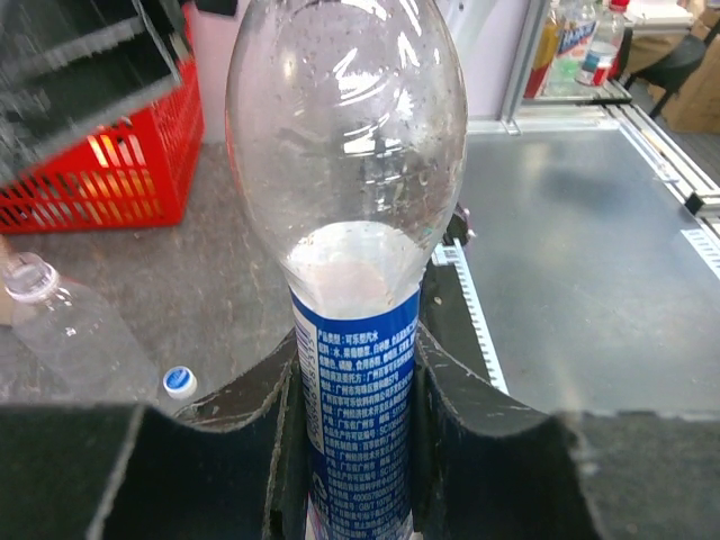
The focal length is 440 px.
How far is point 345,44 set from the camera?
8.0 cm

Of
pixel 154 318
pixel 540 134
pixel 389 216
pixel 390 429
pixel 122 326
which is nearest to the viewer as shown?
pixel 390 429

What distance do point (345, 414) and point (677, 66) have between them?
65.59 inches

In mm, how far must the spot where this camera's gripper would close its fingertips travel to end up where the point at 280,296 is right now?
418

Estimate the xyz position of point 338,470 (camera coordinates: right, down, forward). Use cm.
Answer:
(-0.5, 3.4, 7.5)

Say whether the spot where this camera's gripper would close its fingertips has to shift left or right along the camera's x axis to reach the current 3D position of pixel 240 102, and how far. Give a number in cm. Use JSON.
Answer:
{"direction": "left", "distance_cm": 2.3}

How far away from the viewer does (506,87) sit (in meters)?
0.808

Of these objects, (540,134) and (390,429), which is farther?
(540,134)

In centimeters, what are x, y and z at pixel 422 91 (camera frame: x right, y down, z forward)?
(1.1, -3.5, 8.6)

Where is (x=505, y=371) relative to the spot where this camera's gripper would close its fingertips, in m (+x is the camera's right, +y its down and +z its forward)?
(0.156, 0.092, 0.340)

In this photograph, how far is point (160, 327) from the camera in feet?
1.698

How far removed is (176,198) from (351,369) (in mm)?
579

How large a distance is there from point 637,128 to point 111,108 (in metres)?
0.938

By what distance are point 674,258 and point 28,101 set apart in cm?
71.9

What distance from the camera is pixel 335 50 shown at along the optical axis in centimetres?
8.0

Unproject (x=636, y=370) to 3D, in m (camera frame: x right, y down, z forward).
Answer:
(0.304, 0.112, 0.493)

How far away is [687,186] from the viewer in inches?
28.36

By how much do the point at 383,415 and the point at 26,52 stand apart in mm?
159

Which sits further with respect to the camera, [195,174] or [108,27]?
[195,174]

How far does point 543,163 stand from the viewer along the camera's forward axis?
29.75 inches

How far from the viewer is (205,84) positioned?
734 mm

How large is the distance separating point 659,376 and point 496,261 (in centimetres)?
22.9

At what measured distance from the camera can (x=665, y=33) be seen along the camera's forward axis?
118.6 centimetres

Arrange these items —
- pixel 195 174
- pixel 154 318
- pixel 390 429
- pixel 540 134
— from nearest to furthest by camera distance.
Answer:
pixel 390 429 → pixel 154 318 → pixel 195 174 → pixel 540 134

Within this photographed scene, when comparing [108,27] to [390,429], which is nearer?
[390,429]

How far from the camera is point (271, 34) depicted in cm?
8.1

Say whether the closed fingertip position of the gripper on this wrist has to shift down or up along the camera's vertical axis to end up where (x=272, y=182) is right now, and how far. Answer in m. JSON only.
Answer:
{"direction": "up", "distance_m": 0.037}
